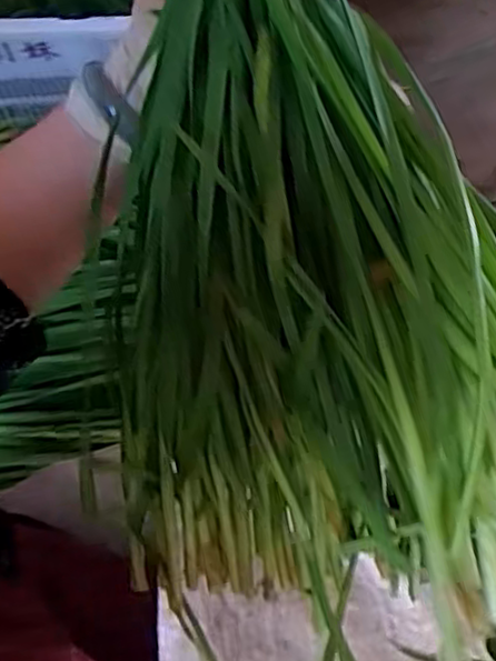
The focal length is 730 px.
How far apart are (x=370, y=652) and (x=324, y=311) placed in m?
0.31

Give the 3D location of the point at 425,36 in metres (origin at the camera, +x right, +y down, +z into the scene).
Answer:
(0.376, -0.630, 1.447)

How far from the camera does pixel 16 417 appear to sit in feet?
2.05

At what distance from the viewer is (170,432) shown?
1.044 ft

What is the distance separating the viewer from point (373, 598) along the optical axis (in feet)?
1.60

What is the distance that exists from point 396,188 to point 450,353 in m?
0.06

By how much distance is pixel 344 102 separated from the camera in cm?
25.6

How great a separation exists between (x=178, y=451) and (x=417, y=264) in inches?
5.29

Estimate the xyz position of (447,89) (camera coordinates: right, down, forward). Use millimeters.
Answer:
(385, -467, 1321)

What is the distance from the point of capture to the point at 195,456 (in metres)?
0.32

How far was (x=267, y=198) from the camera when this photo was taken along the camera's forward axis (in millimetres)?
260

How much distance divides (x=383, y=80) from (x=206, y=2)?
3.09 inches

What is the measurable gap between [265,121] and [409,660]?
359mm

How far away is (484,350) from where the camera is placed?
225mm

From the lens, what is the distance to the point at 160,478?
32.8 centimetres

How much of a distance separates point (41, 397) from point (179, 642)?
0.818 ft

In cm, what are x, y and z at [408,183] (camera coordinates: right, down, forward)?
(5.4, -4.9, 23.5)

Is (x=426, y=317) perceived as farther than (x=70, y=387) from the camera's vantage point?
No

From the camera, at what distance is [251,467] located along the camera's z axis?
31.2 cm
